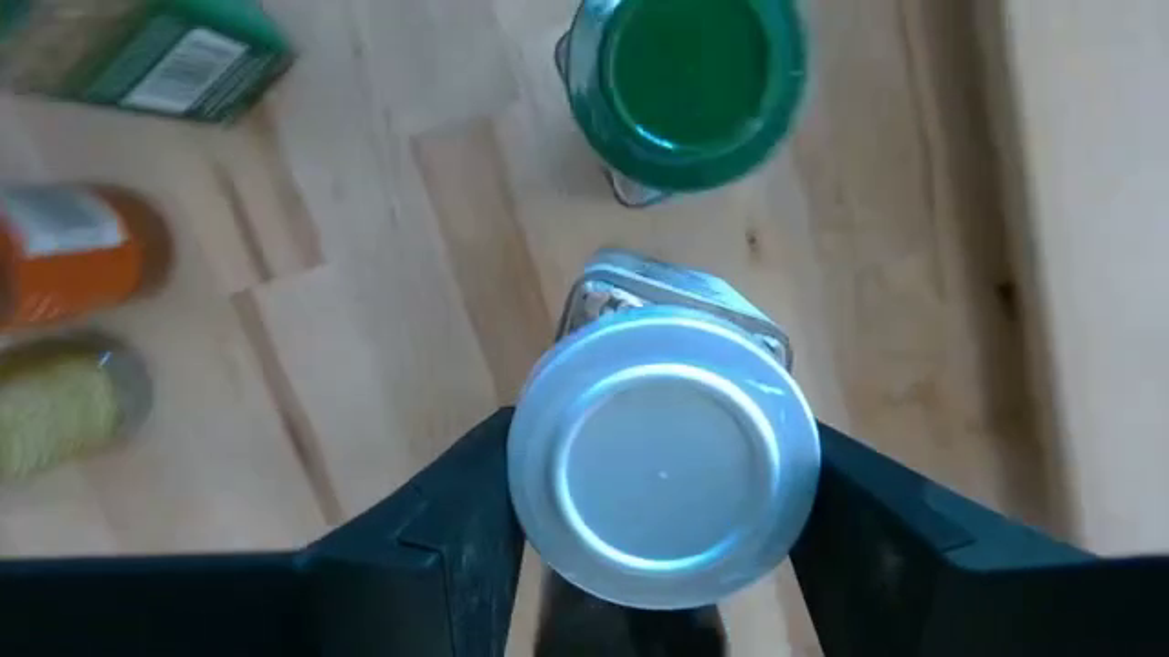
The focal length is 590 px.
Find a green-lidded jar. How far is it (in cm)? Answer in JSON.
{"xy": [685, 83], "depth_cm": 10.7}
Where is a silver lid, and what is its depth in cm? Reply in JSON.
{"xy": [662, 479], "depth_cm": 8.2}
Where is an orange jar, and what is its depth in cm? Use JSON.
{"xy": [75, 256], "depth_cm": 17.9}
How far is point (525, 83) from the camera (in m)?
0.208
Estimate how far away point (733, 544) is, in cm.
8.2
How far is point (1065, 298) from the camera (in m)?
0.180
